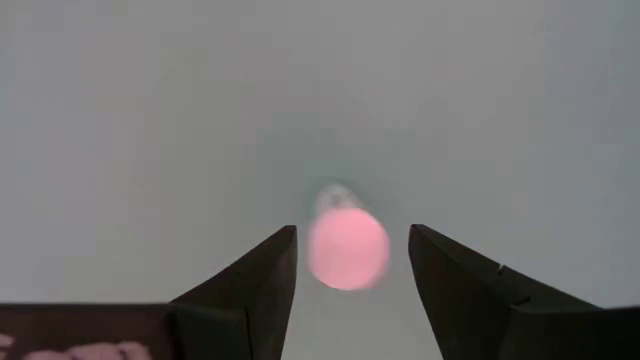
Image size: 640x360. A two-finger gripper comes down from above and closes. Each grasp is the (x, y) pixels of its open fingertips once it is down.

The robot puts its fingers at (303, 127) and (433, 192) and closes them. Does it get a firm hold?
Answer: No

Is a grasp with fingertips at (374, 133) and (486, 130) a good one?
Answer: No

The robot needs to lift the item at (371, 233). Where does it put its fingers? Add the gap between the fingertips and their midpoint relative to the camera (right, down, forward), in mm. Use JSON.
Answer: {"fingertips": [[282, 221], [392, 220]], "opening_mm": 44, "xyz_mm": [7, 16, 129]}

